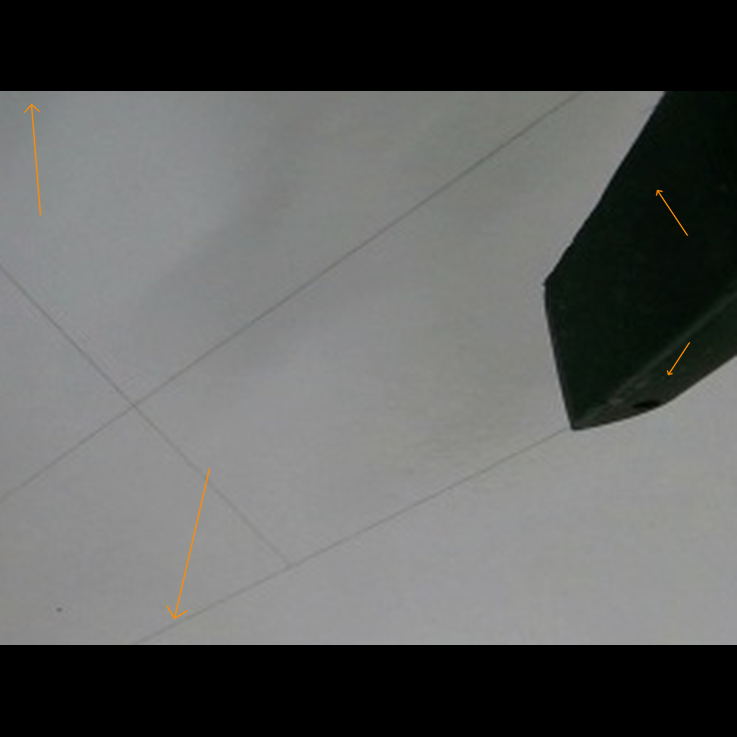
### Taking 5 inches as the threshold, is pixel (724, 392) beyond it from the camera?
Yes

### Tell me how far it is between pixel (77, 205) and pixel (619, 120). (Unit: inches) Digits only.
6.2

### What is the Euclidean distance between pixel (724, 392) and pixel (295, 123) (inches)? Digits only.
6.3

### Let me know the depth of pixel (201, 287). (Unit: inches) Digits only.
7.6

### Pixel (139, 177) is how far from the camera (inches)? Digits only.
6.9

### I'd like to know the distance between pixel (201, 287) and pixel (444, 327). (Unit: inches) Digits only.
3.1

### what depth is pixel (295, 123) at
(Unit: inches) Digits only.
6.7

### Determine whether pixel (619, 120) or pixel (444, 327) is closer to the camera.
pixel (619, 120)

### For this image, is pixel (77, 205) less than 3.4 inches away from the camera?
No

